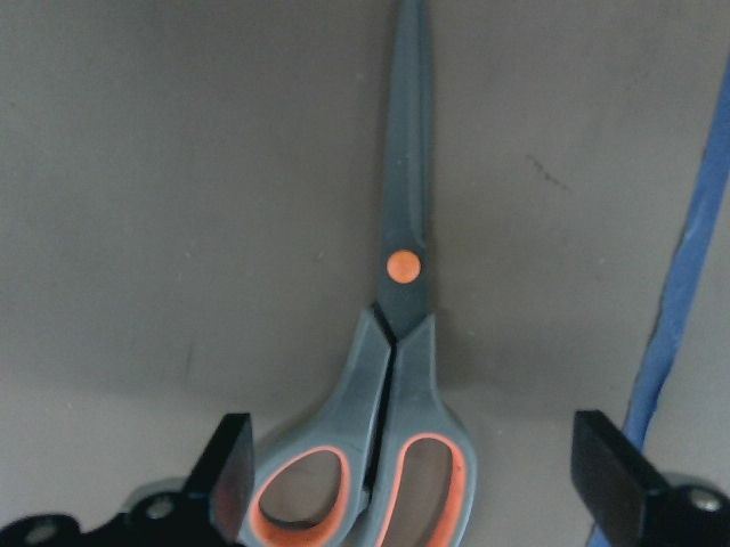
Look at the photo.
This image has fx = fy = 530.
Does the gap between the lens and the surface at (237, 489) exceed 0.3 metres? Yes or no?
no
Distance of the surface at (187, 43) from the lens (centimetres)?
15.2 centimetres
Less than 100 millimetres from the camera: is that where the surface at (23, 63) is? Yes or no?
no
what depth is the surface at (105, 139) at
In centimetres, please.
15.7 centimetres
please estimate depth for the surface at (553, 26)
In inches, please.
6.1 inches
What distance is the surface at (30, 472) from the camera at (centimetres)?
17.6 centimetres
